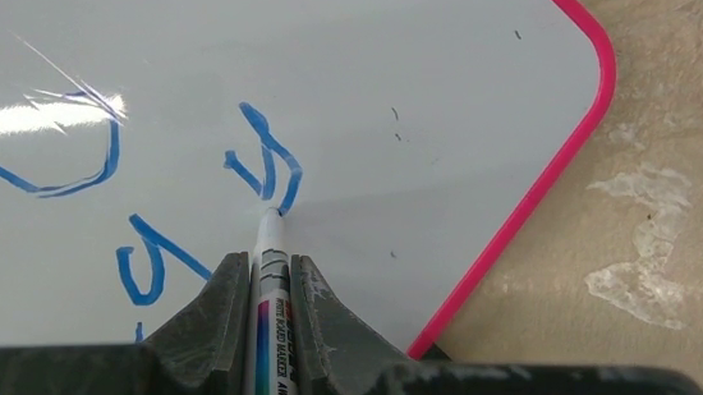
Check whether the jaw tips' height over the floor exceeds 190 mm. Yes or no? no
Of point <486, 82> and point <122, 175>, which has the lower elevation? point <486, 82>
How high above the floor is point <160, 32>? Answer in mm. 118 mm
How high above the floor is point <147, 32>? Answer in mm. 120 mm
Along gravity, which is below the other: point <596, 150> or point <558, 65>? point <596, 150>
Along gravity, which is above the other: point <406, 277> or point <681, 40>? point <406, 277>
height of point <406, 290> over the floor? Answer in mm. 42 mm
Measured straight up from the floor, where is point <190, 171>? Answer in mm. 92 mm
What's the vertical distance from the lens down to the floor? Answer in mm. 238 mm
